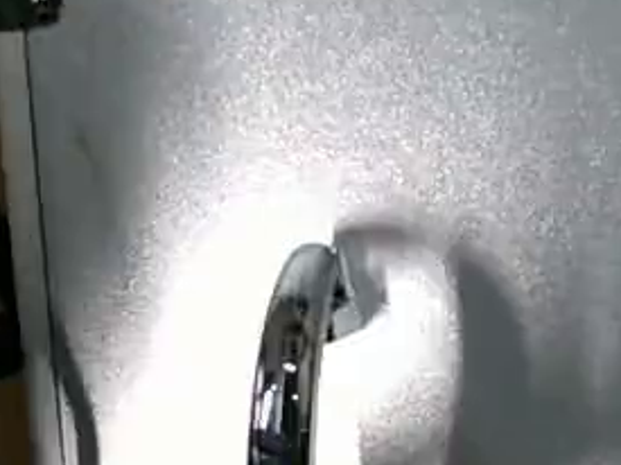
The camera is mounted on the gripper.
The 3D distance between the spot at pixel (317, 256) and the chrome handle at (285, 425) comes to 36 mm.
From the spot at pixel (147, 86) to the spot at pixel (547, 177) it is 82 mm.
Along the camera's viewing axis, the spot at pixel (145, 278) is 189 mm out.
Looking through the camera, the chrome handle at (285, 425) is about 138 mm away.
